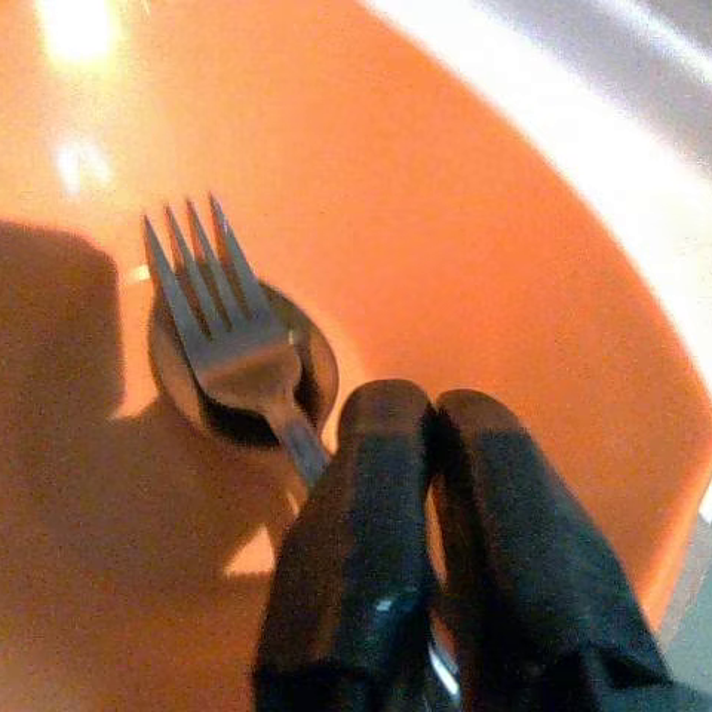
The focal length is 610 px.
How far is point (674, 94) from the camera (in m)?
0.242
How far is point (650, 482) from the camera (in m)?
0.118
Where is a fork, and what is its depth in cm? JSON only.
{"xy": [244, 362], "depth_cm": 14.6}
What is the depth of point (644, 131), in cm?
25.3
